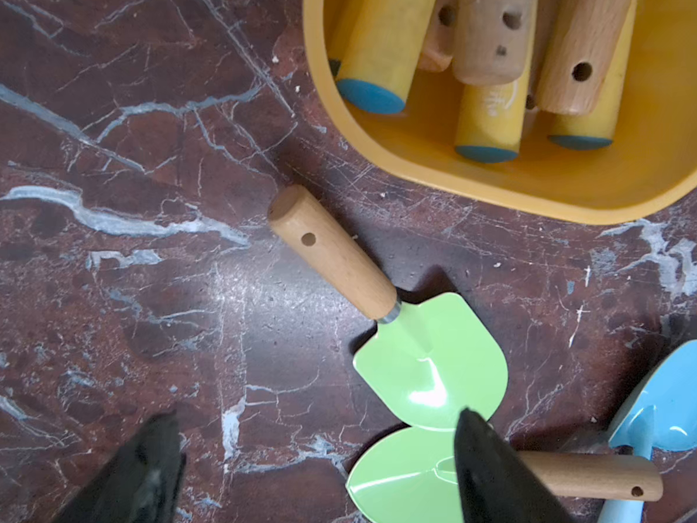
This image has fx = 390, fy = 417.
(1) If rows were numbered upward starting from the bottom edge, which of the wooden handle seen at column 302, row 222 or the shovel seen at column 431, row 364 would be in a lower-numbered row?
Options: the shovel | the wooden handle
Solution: the shovel
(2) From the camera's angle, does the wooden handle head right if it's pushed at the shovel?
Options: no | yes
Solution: yes
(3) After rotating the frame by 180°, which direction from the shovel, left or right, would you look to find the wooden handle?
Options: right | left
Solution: right
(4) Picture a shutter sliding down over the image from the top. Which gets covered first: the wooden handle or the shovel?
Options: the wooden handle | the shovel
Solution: the wooden handle
